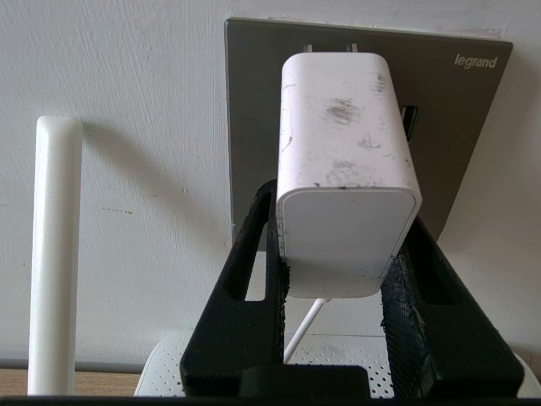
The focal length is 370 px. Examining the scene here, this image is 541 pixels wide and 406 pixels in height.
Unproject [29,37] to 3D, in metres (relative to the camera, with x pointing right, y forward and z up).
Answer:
(-0.077, 0.124, 0.053)

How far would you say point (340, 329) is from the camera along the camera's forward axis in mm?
212

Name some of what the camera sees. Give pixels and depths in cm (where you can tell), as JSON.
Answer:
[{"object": "adapter", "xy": [344, 163]}, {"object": "wall socket", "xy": [453, 140], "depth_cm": 12.3}]

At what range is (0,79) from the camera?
0.133 metres

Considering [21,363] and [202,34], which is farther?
[21,363]

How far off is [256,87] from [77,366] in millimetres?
219

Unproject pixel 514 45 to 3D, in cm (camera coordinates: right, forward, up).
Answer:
(7.8, 11.2, 5.1)

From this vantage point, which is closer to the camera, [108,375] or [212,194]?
[212,194]

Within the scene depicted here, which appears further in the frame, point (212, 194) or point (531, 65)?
point (212, 194)

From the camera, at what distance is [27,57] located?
0.418ft

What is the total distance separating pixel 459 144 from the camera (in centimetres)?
12.4

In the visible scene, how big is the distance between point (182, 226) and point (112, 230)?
0.032 meters

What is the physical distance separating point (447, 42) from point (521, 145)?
0.188 feet

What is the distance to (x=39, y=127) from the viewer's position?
132 millimetres

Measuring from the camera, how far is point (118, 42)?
12.2 cm

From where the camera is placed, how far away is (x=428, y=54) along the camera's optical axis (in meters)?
0.107

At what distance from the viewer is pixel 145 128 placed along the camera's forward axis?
14.0 centimetres

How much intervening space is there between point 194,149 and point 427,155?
0.285 ft
